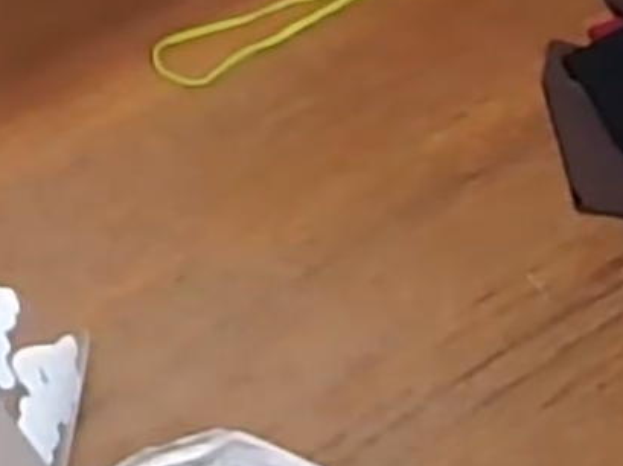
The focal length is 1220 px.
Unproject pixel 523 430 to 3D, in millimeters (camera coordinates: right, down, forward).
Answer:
(156, 146, 926)

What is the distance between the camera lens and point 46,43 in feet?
3.50

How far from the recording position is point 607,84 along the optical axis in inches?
41.95

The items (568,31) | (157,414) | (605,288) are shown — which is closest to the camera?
(157,414)

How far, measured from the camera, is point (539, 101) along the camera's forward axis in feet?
3.52

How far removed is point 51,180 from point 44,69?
11.6cm

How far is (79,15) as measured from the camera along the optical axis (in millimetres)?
1086

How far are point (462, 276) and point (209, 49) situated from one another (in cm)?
29.6

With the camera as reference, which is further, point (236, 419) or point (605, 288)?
point (605, 288)

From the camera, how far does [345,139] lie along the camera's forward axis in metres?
1.03

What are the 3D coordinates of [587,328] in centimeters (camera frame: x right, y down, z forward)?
(21.3, 7.4, 97.3)

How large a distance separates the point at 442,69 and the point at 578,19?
5.65 inches

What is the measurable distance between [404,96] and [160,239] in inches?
9.97

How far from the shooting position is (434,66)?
108.2 centimetres

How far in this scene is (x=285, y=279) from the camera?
96.1 centimetres

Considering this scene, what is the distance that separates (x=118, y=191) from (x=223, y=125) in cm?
10.8

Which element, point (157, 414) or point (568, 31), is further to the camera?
point (568, 31)

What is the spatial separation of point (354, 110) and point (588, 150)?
0.20 metres

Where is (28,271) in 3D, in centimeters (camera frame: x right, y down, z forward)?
(-22.3, 3.1, 94.8)

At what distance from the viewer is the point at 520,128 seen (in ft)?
3.48

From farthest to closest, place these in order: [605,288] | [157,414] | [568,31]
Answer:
[568,31]
[605,288]
[157,414]

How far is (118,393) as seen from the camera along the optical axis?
895 mm
